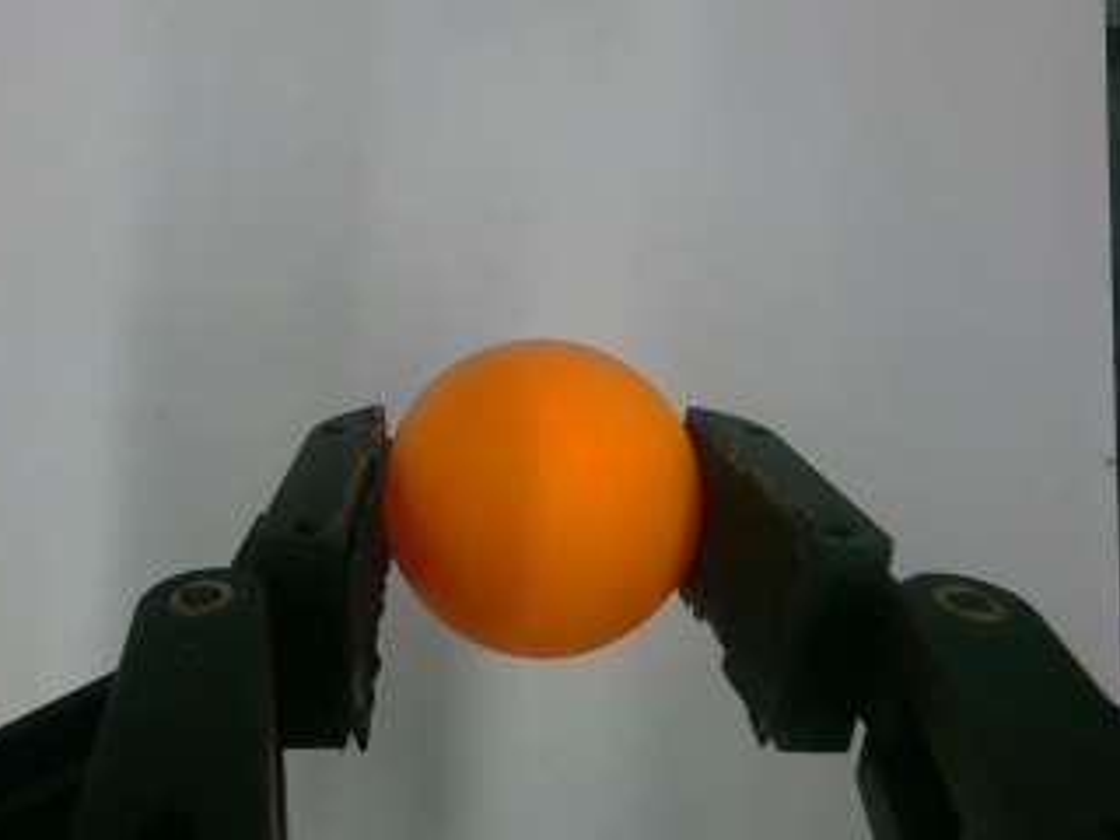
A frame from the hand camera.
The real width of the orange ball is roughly 3.4 centimeters.
